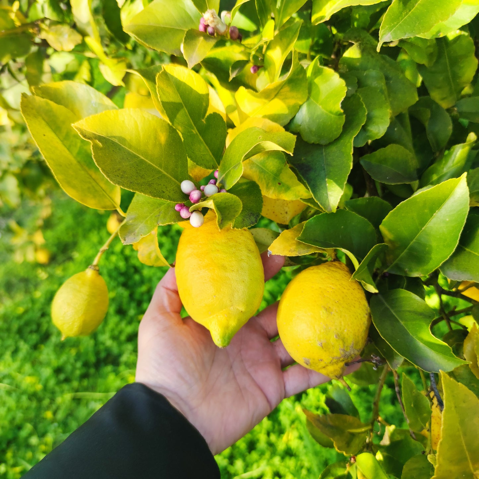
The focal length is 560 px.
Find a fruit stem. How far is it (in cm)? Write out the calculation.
Location: (105, 247)
Opposite edges: (92, 268), (123, 220)
Size in the image = √((123 - 92)² + (268 - 220)²) = 57 px
Real size ≈ 5.1 cm
Distance from the camera = focal length × real size / size in the image = 560 × 5.1 / 57 = 50.1 cm
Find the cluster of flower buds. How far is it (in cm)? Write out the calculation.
Location: (196, 199)
Opposite edges: (184, 218), (217, 169)
Size in the image = √((217 - 184)² + (218 - 169)²) = 59 px
Real size ≈ 3.9 cm
Distance from the camera = focal length × real size / size in the image = 560 × 3.9 / 59 = 37.0 cm
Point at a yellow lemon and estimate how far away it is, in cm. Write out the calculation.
Location: (219, 277)
Opposite edges: (208, 214), (228, 343)
Size in the image = √((228 - 208)² + (343 - 214)²) = 131 px
Real size ≈ 9.5 cm
Distance from the camera = focal length × real size / size in the image = 560 × 9.5 / 131 = 40.6 cm
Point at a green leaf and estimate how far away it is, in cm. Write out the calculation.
Location: (330, 158)
Opposite edges: (314, 197), (358, 95)
Size in the image = √((358 - 314)² + (197 - 95)²) = 111 px
Real size ≈ 7.7 cm
Distance from the camera = focal length × real size / size in the image = 560 × 7.7 / 111 = 38.8 cm
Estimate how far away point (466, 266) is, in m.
0.387
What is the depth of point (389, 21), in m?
0.361
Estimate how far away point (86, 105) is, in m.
0.409
